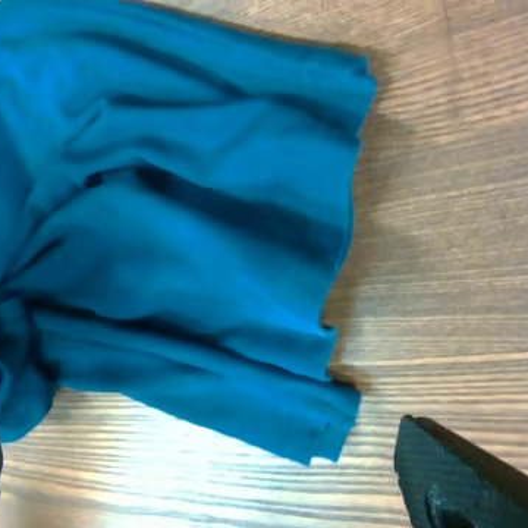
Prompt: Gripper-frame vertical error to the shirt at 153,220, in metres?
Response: Shift 0.026 metres down.

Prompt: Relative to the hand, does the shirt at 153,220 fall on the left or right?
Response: My answer: left.

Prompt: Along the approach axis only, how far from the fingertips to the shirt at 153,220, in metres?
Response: Approx. 0.202 metres.

